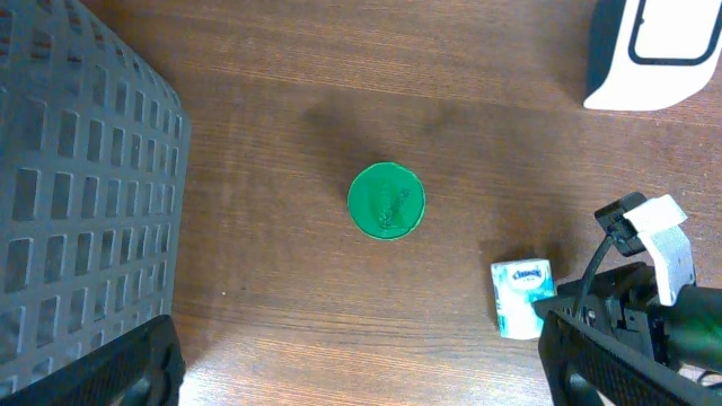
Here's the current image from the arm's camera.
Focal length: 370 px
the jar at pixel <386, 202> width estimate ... 7 centimetres.
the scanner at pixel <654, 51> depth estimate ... 32 centimetres.
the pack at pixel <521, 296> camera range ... 36 centimetres.
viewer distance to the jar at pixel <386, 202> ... 31 centimetres.
